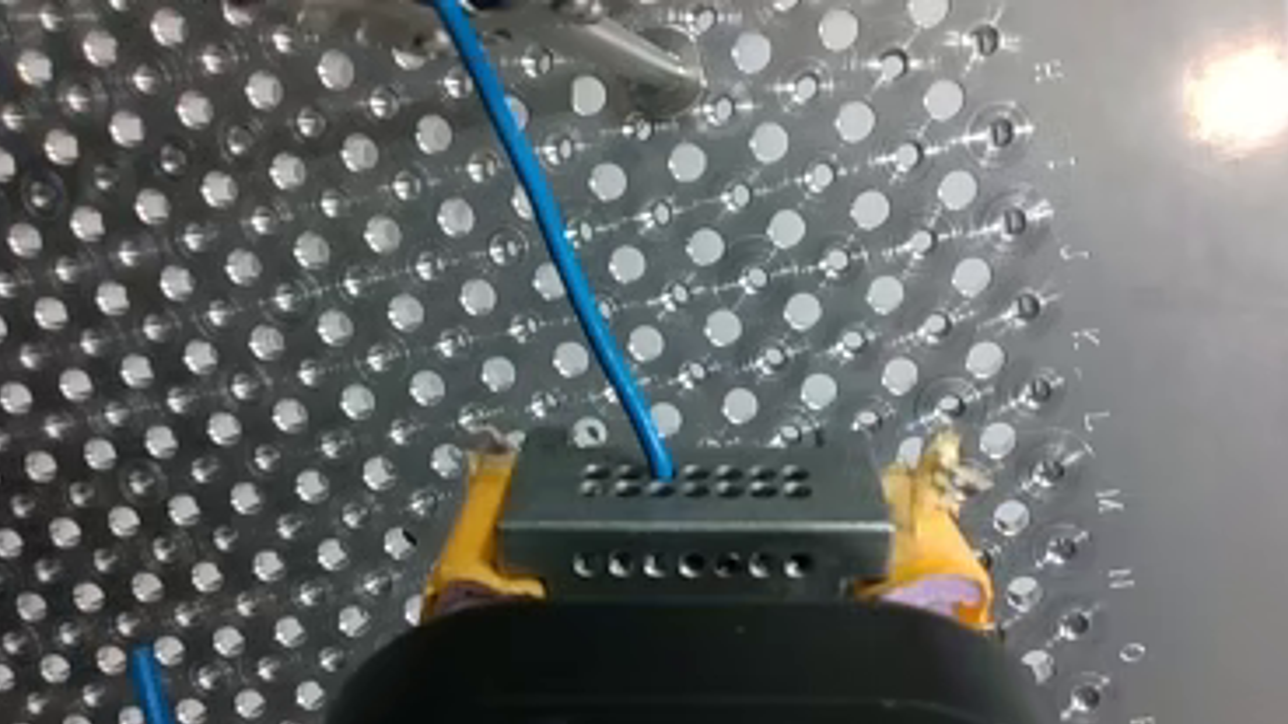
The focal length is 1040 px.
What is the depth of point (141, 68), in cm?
26.9
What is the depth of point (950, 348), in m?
0.252
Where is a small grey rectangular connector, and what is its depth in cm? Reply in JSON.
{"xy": [768, 526], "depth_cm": 11.6}
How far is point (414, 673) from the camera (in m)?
0.083
